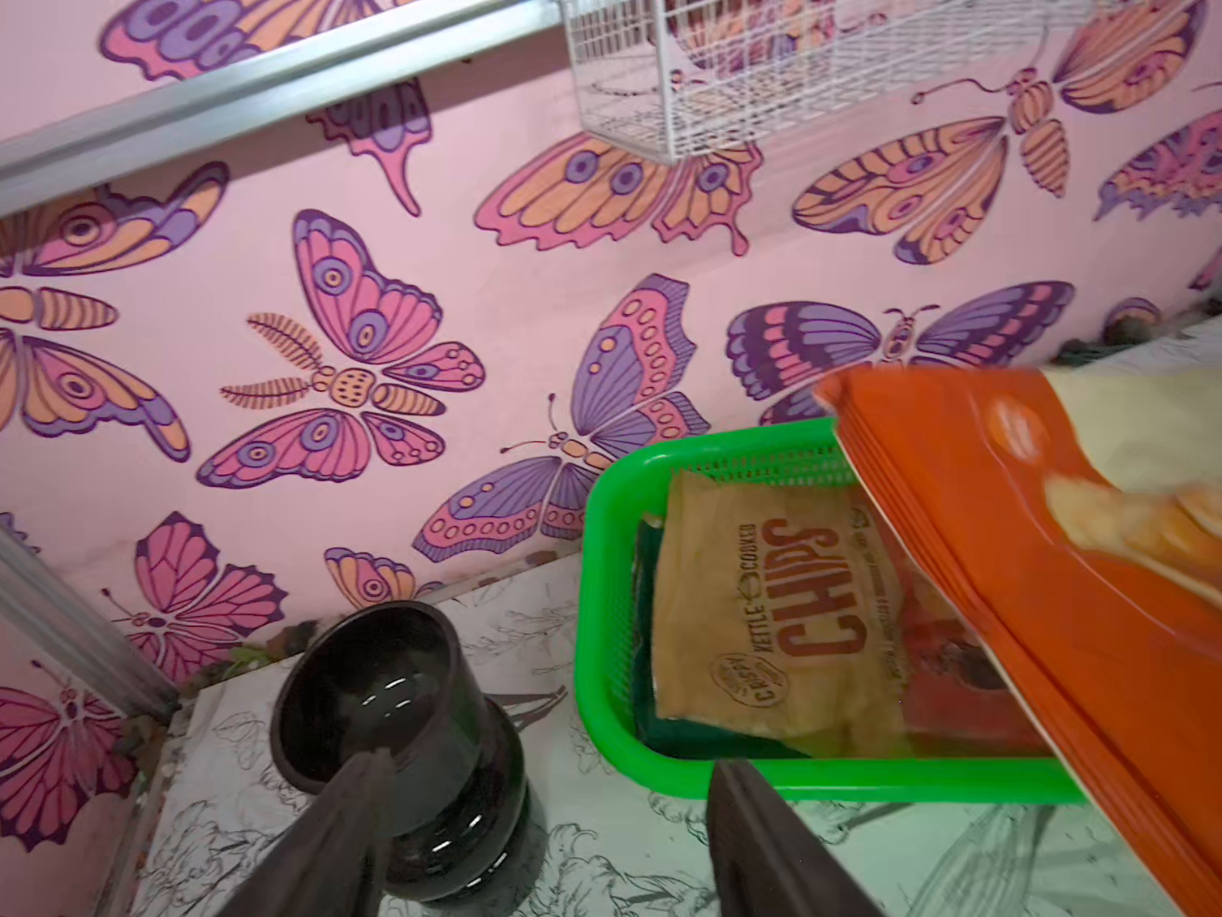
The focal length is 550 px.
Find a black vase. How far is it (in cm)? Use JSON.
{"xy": [380, 687], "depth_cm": 30.4}
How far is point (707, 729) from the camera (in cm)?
30.6
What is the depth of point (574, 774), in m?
0.37
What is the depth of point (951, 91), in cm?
41.5
